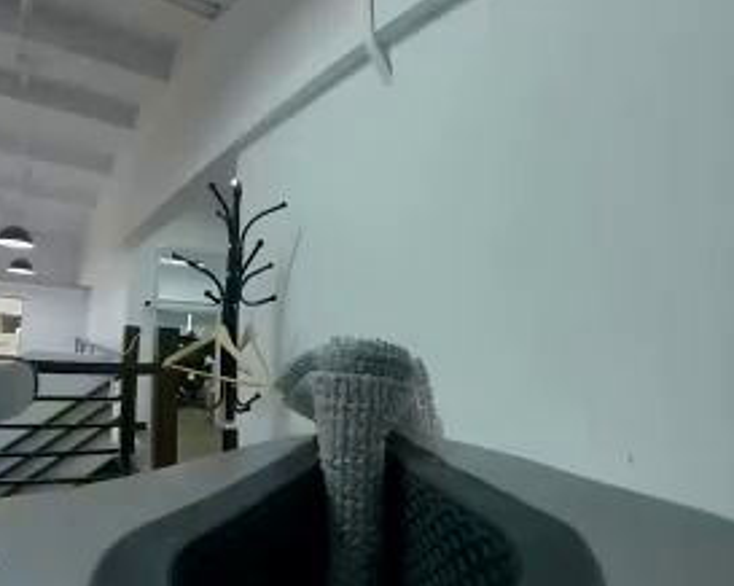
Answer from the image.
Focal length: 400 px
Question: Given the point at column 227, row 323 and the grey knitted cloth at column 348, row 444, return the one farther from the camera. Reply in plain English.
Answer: Between the point at column 227, row 323 and the grey knitted cloth at column 348, row 444, the greater distance from the camera belongs to the point at column 227, row 323.

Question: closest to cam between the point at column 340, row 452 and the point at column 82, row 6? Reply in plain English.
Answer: Comparing how far the point at column 340, row 452 and the point at column 82, row 6 are from the camera, the nearer is the point at column 340, row 452.

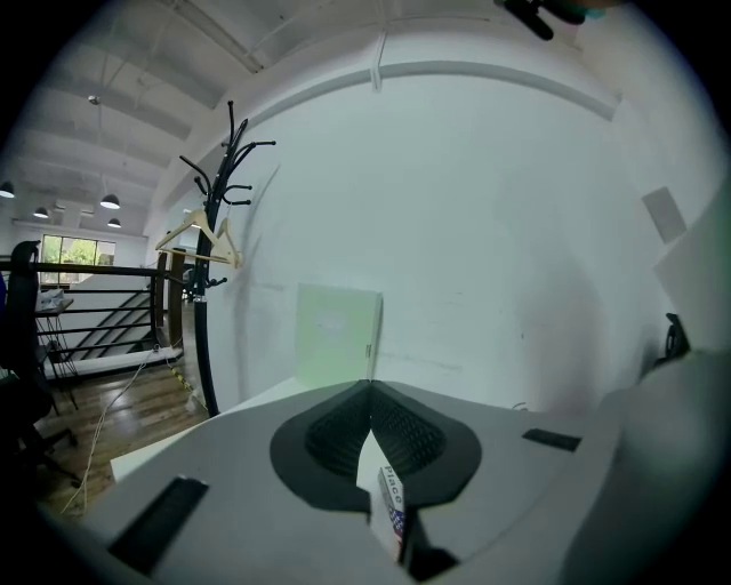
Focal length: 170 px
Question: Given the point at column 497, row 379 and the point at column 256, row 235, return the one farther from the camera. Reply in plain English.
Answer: Between the point at column 497, row 379 and the point at column 256, row 235, the greater distance from the camera belongs to the point at column 256, row 235.

